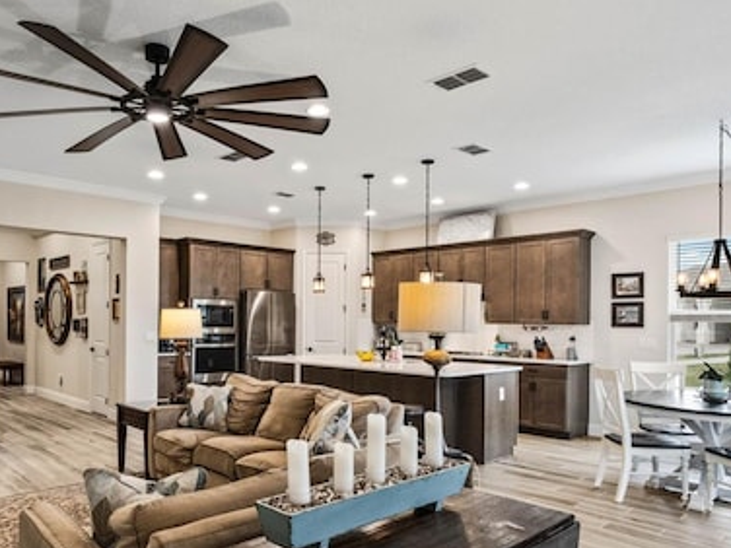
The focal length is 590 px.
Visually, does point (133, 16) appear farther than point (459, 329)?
No

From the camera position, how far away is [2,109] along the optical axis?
4148 mm

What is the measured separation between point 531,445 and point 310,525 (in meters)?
5.31

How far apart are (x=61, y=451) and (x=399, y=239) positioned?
5.57 m

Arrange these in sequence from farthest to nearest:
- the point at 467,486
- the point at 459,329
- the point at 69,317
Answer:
the point at 69,317, the point at 459,329, the point at 467,486

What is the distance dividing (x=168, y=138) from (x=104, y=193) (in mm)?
3664

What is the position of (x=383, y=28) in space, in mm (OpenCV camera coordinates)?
(82, -1239, 3128)

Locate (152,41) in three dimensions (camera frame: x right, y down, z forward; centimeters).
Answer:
(-115, -124, 321)

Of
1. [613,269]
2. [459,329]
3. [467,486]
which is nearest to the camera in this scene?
[467,486]

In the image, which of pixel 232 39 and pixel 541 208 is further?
pixel 541 208

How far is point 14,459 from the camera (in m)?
5.09

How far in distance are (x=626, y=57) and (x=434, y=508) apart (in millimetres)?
2850

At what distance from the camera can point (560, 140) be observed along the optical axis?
512 cm

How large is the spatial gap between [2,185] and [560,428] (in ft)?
21.1

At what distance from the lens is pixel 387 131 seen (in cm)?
479

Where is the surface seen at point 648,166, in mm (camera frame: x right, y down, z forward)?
(2675, -1005, 5961)

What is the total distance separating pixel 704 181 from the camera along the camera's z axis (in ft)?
20.8

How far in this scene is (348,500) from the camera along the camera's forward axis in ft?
5.15

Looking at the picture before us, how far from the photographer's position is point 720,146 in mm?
5280

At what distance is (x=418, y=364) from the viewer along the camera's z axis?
621 cm

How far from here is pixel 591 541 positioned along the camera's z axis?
360 centimetres

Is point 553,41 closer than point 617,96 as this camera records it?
Yes

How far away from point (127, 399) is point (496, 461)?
4305mm
